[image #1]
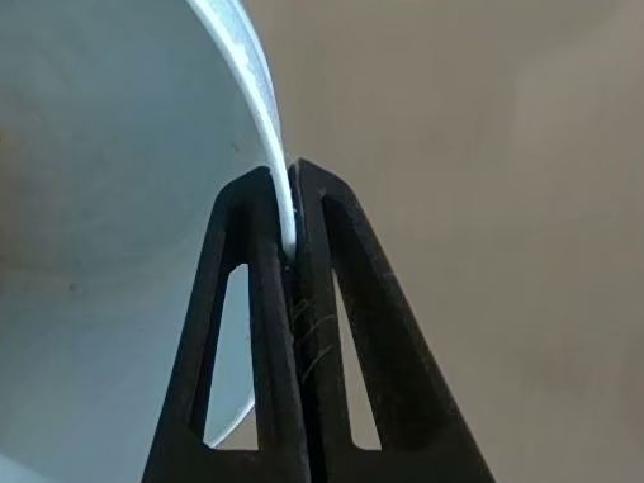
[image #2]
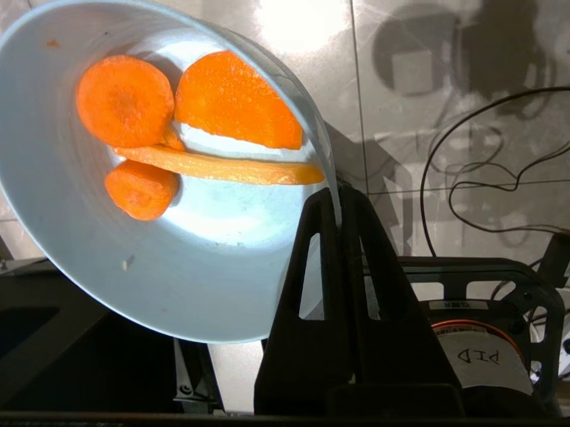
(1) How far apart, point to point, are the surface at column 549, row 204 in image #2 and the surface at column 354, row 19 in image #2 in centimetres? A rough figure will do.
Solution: 54 cm.
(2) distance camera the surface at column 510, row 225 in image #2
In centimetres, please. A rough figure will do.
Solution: 79 cm.
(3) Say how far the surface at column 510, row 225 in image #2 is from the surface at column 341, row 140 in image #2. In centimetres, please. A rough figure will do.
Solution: 41 cm.
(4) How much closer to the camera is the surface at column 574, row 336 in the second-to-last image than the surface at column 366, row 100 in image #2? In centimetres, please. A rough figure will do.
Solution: 23 cm.
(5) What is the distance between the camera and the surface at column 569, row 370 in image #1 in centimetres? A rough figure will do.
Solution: 49 cm.
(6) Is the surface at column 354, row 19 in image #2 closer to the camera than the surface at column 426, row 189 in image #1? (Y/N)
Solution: N.
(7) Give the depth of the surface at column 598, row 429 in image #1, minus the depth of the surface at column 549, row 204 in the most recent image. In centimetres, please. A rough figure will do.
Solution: -29 cm.
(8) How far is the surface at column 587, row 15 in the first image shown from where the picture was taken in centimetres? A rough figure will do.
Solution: 59 cm.
